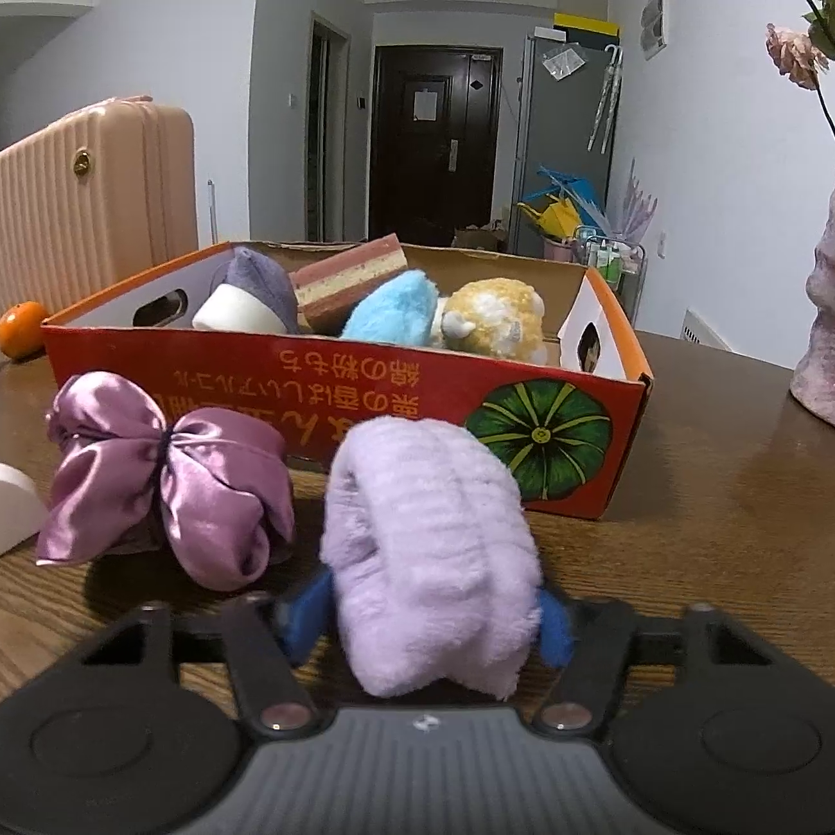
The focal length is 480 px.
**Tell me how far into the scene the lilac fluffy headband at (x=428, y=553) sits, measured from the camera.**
11.3 centimeters

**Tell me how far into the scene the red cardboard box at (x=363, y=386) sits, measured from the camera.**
18.8 centimeters

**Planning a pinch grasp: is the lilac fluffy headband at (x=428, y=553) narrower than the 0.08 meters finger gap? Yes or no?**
yes

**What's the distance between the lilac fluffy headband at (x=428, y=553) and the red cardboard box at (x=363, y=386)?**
9.5 centimeters

